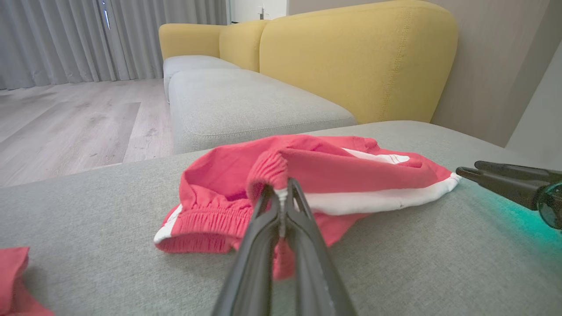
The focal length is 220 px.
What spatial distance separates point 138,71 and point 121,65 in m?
0.19

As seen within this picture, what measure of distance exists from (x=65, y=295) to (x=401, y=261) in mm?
254

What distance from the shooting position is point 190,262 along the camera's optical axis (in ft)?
0.54

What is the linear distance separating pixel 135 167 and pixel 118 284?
0.20 meters

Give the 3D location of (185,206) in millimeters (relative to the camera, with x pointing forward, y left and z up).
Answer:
(158, 70, -29)

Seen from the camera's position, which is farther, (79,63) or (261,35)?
(79,63)

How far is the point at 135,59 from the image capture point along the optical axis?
2777mm

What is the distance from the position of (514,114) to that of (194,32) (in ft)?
8.60

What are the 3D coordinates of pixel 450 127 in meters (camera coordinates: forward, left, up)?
(0.786, -0.633, 0.150)

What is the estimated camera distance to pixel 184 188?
6.49 inches

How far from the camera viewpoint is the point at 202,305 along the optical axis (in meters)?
0.14

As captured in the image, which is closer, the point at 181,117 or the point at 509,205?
the point at 509,205

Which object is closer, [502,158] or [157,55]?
[502,158]

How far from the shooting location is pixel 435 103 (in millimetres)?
776

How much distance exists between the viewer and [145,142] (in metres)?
1.20

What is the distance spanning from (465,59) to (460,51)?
0.04 m

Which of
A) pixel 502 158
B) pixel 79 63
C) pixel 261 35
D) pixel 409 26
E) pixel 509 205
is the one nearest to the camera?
pixel 509 205

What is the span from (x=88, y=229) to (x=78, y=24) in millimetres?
3543

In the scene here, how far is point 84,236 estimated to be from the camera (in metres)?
0.18

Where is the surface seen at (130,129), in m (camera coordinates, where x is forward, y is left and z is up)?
(1.359, 0.973, 0.247)

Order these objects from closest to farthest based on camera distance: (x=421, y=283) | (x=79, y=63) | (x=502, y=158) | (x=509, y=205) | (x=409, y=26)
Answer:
(x=421, y=283), (x=509, y=205), (x=502, y=158), (x=409, y=26), (x=79, y=63)

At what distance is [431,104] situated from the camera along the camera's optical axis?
0.76 metres

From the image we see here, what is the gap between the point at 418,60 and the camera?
2.066 feet
